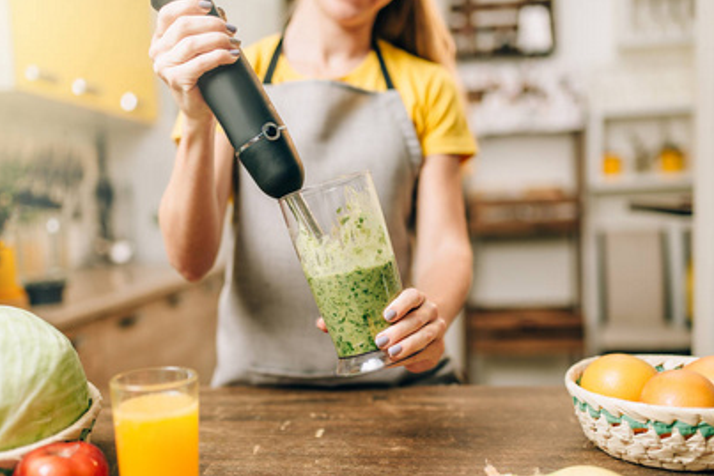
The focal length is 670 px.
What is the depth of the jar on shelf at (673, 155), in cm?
360.0
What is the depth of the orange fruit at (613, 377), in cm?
86.0
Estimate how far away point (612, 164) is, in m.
3.672
